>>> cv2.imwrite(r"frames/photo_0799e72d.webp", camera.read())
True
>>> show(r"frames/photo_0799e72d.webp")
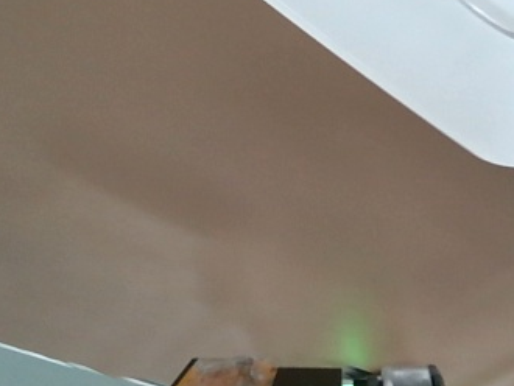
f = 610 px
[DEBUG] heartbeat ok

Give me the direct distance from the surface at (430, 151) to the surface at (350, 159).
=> 8.1 cm.
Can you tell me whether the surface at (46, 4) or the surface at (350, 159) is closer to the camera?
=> The surface at (46, 4).
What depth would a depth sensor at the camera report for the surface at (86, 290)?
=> 74.6 cm.
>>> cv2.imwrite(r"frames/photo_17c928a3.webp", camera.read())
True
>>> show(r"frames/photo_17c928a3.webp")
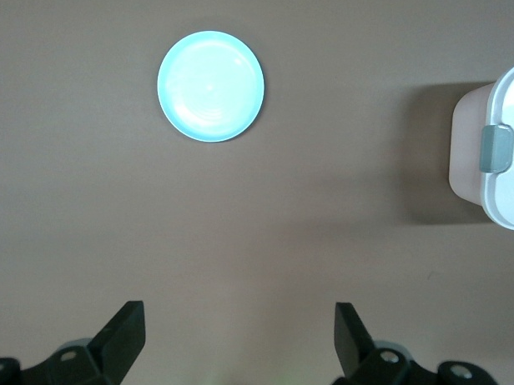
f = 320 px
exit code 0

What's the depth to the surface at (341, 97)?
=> 57.6 cm.
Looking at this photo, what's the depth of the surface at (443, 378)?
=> 9.4 cm.
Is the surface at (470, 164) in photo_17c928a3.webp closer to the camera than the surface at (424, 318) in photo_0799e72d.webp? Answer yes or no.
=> Yes.
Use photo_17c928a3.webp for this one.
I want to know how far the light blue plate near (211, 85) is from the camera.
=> 57.0 cm.
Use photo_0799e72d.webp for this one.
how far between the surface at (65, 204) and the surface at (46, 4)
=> 22.0 cm.
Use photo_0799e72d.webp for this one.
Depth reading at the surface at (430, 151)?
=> 59.5 cm.
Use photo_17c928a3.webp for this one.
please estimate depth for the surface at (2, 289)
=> 63.9 cm.
